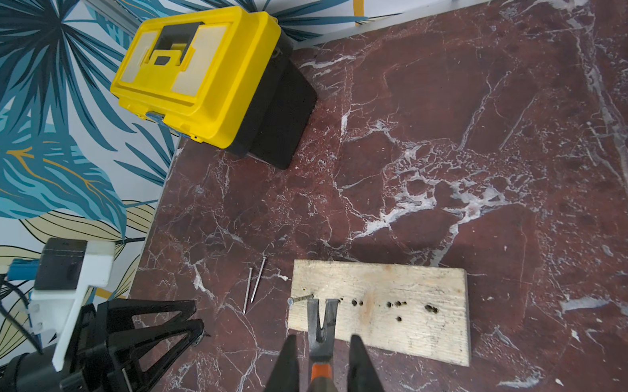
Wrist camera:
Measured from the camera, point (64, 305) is 22.5 cm away.
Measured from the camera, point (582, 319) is 23.0 cm away.
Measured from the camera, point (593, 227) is 24.1 cm away.
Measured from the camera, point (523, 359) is 24.4 cm away.
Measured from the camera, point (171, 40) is 42.4 cm away.
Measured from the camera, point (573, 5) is 29.7 cm away.
